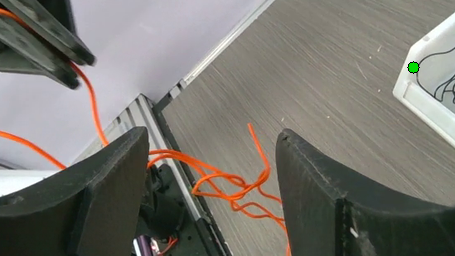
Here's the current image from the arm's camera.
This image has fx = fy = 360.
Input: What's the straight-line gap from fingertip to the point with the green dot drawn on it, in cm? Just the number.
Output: 32.2
